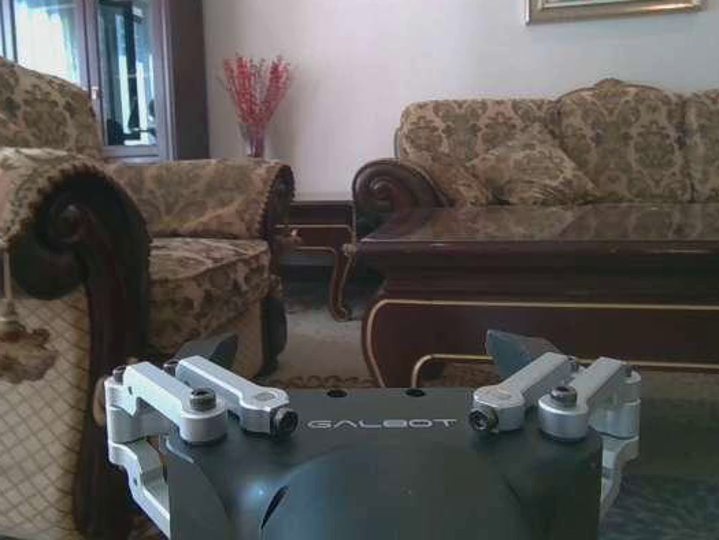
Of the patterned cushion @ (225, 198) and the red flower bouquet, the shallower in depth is the patterned cushion.
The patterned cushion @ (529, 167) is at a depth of 2317 mm.
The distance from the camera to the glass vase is 2941 mm.
